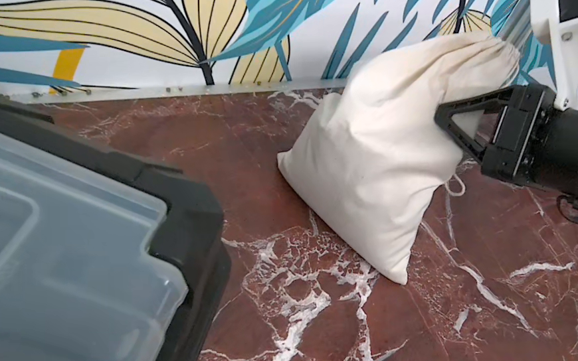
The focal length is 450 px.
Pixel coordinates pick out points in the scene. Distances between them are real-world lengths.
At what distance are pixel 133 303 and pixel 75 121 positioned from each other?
0.335 metres

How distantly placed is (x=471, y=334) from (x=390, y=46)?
0.425m

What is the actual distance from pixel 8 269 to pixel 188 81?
41.5 cm

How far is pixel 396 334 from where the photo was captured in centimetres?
41.9

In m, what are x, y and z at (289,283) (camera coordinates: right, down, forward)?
(0.004, 0.093, 0.425)

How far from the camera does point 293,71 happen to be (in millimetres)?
641

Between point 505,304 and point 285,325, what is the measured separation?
0.877 ft

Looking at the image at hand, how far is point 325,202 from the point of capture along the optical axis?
1.479 feet

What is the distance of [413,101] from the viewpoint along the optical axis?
38.9 centimetres

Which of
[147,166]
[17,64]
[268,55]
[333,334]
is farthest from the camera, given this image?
[268,55]

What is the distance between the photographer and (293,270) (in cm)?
43.5

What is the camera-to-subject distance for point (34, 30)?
468 mm

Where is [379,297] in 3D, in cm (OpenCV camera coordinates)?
(9.4, 11.3, 44.0)

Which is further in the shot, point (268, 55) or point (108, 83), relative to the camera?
point (268, 55)

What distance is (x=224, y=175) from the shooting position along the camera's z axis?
48.7 centimetres

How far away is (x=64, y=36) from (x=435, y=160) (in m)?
0.371

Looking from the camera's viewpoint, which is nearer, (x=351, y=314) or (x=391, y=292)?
(x=351, y=314)

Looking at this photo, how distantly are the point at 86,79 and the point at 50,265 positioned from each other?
373mm

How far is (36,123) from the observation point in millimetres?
238

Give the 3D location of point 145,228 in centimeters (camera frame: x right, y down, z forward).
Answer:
(-6.2, 2.1, 21.4)

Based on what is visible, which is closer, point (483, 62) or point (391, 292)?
point (483, 62)

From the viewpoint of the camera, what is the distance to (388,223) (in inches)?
16.51

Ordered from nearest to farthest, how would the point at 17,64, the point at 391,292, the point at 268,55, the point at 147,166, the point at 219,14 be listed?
the point at 147,166 < the point at 391,292 < the point at 17,64 < the point at 219,14 < the point at 268,55
